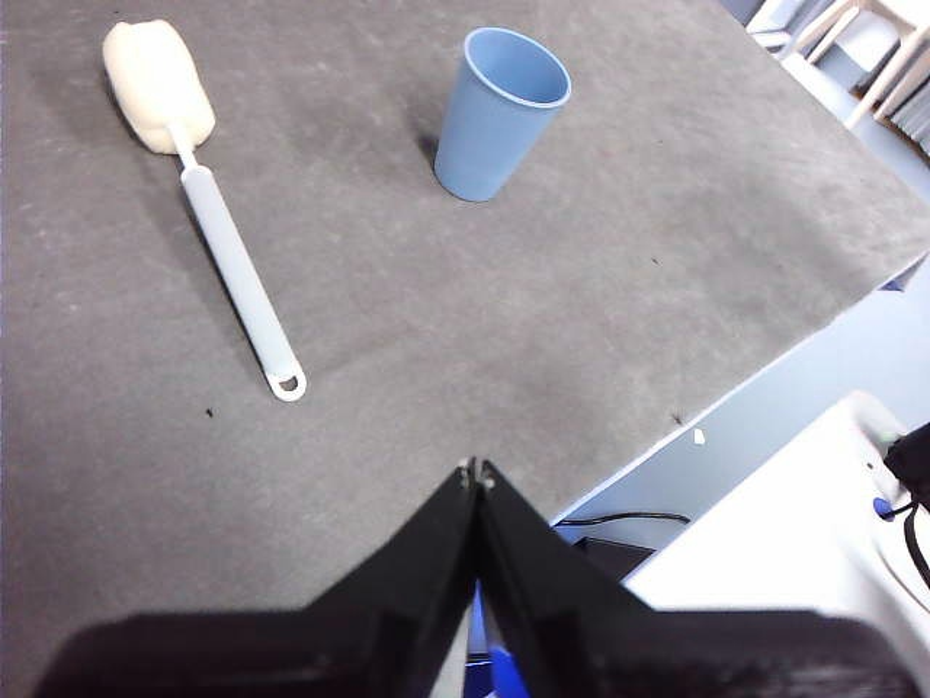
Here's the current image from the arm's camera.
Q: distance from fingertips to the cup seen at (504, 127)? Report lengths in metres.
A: Roughly 0.379 metres
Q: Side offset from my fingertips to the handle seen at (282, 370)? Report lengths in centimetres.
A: 11.1 centimetres to the left
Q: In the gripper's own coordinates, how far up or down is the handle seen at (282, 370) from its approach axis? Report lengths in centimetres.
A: 7.2 centimetres down
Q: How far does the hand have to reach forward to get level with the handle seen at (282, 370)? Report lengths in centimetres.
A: Roughly 23.7 centimetres
